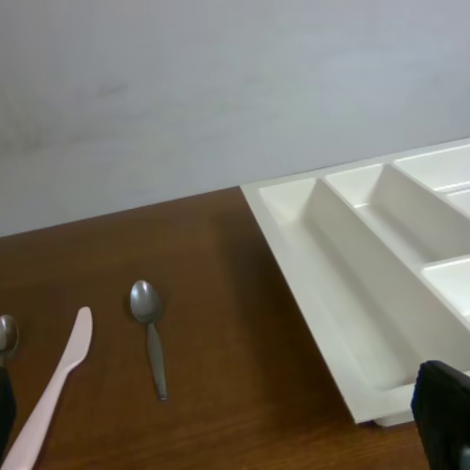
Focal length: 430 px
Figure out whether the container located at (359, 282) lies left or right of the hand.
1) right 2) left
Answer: 1
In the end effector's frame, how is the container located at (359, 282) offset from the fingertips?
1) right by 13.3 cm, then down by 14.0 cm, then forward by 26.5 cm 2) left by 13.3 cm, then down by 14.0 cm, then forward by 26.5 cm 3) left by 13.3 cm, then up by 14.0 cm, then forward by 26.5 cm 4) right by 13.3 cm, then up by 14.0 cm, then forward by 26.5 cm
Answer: 1
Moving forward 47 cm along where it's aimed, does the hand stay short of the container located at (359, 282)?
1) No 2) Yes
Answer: 1
